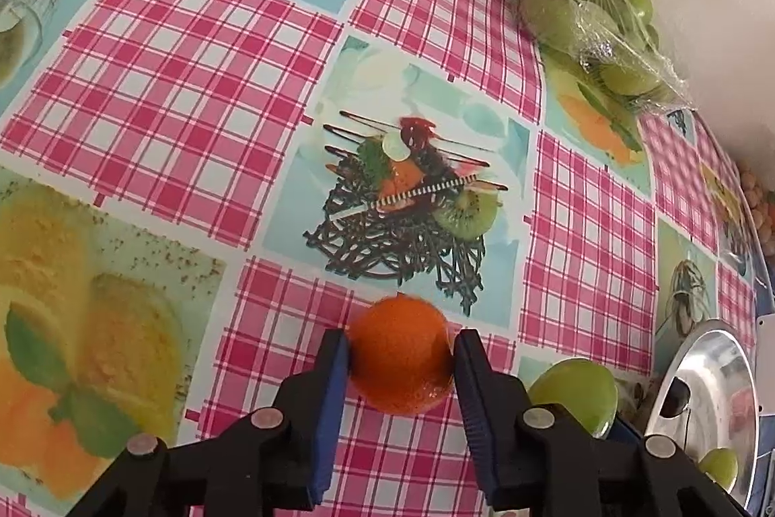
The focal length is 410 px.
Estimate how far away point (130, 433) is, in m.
0.106
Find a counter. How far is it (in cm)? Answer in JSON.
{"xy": [185, 97], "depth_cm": 14.6}
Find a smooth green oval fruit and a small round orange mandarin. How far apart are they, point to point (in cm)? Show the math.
Smooth green oval fruit: at (575, 390), depth ≈ 12.6 cm
Small round orange mandarin: at (399, 353), depth ≈ 11.7 cm
Difference across the image ≈ 6.4 cm
Depth difference = 12.6 − 11.7 = 0.9 cm
Straight-line distance = √(difference across the image² + depth difference²) = √(6.4² + 0.9²) = 6.5 cm
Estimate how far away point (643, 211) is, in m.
0.257
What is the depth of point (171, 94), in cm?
14.3
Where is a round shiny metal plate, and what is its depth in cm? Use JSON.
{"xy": [714, 380], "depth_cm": 24.7}
